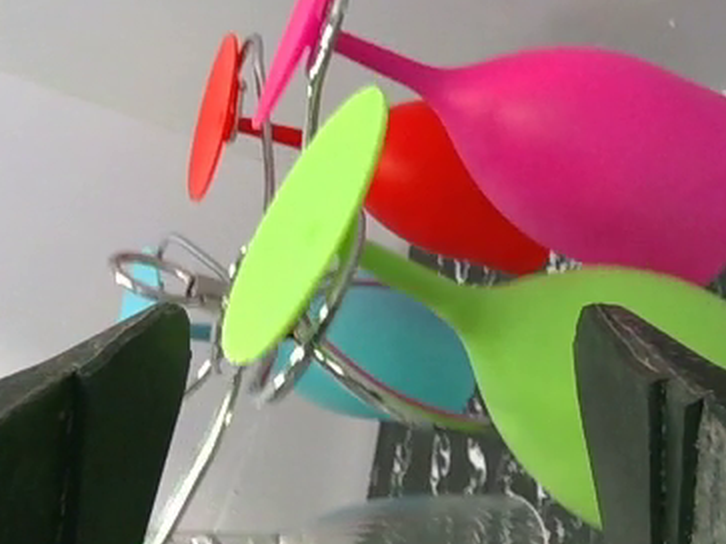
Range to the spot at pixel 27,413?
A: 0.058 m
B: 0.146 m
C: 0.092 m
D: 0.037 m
C: 0.092 m
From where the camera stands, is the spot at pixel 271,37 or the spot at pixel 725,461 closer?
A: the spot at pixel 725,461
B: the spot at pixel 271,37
A: the spot at pixel 725,461
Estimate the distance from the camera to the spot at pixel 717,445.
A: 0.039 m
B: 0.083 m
B: 0.083 m
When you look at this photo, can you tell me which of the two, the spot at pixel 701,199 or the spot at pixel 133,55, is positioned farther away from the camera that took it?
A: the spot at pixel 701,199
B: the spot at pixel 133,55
B: the spot at pixel 133,55
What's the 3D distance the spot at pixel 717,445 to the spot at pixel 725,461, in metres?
0.002 m.
